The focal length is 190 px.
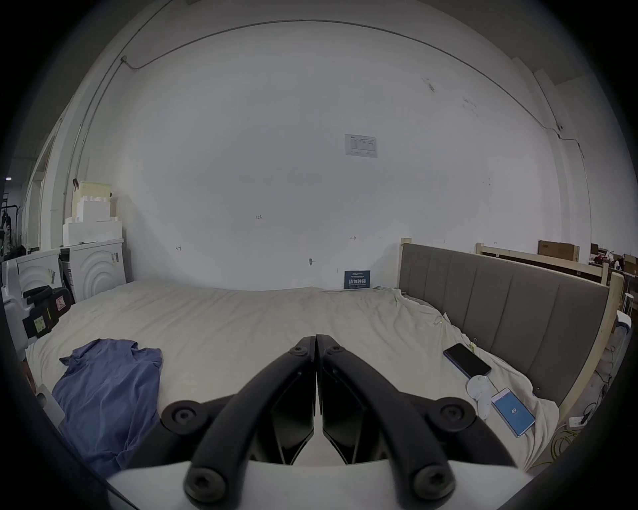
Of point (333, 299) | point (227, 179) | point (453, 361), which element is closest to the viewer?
point (453, 361)

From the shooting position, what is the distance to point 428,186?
118.8 centimetres

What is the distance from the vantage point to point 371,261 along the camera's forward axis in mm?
1234

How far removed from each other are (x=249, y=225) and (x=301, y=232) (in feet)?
1.126

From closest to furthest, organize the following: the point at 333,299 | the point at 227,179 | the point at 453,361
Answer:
the point at 453,361
the point at 333,299
the point at 227,179

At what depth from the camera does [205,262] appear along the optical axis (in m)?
1.167

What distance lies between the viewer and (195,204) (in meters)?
1.111

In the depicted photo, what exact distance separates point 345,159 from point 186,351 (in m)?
1.306

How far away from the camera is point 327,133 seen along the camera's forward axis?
3.627 feet

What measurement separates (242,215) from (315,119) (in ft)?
2.736

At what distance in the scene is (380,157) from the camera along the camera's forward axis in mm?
1147

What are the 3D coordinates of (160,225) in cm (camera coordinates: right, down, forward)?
(-122.5, -22.8, 110.8)

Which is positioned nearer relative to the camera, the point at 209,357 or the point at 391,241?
the point at 209,357

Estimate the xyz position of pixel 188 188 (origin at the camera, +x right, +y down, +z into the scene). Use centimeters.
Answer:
(-94.0, -47.9, 109.0)

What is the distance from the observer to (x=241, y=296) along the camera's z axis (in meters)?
1.005

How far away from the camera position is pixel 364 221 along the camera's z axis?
1200 mm

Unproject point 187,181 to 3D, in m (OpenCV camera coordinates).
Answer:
(-0.947, -0.532, 1.083)

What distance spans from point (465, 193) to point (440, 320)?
3.982ft

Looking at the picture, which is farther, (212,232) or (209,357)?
(212,232)

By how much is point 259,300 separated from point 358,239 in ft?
2.359

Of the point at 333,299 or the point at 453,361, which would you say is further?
the point at 333,299

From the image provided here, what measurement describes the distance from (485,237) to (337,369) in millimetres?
1926

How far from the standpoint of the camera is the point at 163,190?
107.2 centimetres
